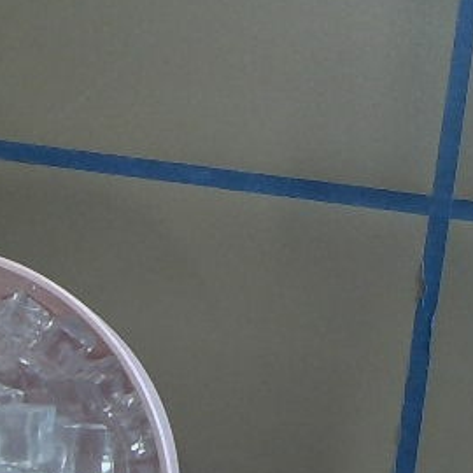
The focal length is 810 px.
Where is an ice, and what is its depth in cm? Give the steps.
Position in the image: (14, 440)
Endpoints: (16, 405), (16, 468)
Size in the image = 468 − 405 = 63 px
Real size ≈ 2.6 cm
Distance from the camera = focal length × real size / size in the image = 810 × 2.6 / 63 = 33.4 cm
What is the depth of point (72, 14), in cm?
42.3
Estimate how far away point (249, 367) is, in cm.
39.4
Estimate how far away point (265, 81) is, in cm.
41.3
